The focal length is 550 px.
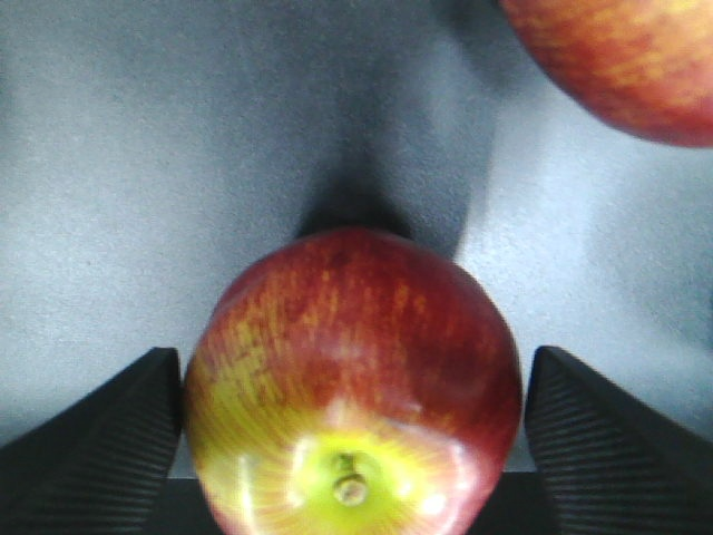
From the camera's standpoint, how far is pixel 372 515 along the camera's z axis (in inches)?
3.92

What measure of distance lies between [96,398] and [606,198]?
121 mm

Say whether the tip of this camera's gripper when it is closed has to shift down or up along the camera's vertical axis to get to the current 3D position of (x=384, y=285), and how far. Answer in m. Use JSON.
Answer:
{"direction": "up", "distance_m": 0.024}

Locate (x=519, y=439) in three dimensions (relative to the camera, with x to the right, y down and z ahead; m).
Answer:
(0.053, 0.061, 0.185)

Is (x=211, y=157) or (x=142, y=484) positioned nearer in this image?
(x=142, y=484)

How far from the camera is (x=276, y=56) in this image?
0.131m

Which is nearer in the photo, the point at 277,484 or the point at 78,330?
the point at 277,484

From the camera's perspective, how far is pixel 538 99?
0.426 feet

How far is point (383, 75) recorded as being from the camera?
131 millimetres

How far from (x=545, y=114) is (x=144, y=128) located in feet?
0.323

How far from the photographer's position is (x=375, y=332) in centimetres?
9.8

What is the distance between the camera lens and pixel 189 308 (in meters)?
0.168

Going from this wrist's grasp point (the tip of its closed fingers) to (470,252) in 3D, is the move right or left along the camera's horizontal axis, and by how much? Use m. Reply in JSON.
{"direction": "right", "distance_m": 0.030}

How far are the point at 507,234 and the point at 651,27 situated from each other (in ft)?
0.250

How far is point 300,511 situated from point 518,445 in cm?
10.7

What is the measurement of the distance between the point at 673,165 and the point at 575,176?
22mm

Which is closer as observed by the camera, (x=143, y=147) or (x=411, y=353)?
(x=411, y=353)

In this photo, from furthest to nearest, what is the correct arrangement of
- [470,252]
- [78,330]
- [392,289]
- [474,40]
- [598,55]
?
[78,330] > [470,252] > [474,40] > [392,289] > [598,55]

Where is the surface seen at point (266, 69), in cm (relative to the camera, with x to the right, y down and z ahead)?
(-2.1, -4.4, 13.2)

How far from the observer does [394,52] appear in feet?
0.420

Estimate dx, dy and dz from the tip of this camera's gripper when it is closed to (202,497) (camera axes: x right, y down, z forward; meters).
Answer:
(-0.054, 0.055, 0.075)

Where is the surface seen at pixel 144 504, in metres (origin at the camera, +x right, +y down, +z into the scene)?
(-0.039, 0.045, 0.102)

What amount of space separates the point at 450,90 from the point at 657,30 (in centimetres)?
5.9

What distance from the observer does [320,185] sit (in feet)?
0.476

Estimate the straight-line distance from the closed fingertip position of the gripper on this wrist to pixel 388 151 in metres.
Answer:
0.059

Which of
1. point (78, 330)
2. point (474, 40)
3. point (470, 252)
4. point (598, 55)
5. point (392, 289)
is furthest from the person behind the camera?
point (78, 330)

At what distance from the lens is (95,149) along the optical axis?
0.146 meters
